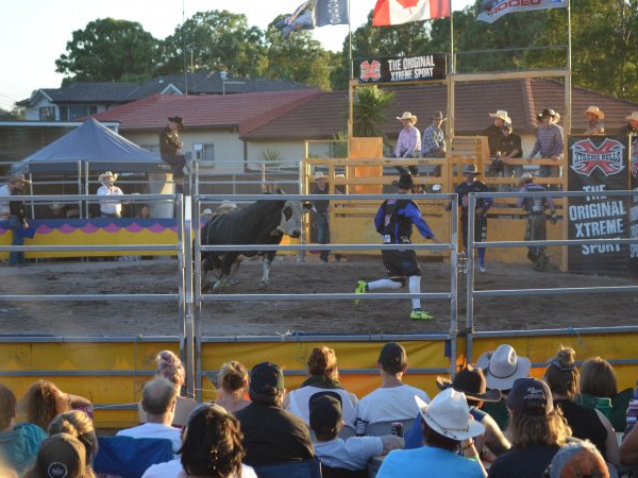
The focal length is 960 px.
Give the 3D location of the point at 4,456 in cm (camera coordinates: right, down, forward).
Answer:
(-155, 107, 471)

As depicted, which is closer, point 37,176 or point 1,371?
point 1,371

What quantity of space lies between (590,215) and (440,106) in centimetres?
2571

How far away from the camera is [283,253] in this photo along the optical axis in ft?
61.3

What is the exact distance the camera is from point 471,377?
18.5 ft

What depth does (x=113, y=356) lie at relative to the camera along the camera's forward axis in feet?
27.2

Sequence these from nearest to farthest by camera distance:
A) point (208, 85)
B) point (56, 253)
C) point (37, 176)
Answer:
point (56, 253) < point (37, 176) < point (208, 85)

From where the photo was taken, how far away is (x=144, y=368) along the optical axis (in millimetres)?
8333

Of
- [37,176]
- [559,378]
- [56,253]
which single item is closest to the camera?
[559,378]

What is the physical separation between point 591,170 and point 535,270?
1779mm

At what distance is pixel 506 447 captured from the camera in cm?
506

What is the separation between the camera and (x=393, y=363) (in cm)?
596

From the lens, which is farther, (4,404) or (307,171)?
(307,171)

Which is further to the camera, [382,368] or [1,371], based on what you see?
[1,371]

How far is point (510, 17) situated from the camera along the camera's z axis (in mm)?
42062

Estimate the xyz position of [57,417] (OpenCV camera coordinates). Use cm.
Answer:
(-122, 83, 444)

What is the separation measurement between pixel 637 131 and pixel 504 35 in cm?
2695

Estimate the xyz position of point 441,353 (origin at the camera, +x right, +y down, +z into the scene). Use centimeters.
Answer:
(108, 100, 841)

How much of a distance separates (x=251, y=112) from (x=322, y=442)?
41.9m

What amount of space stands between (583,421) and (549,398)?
2.93 feet

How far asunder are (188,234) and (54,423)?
3.96m

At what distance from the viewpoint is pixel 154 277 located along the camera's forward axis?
1516cm

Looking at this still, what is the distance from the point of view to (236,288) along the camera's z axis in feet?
45.2
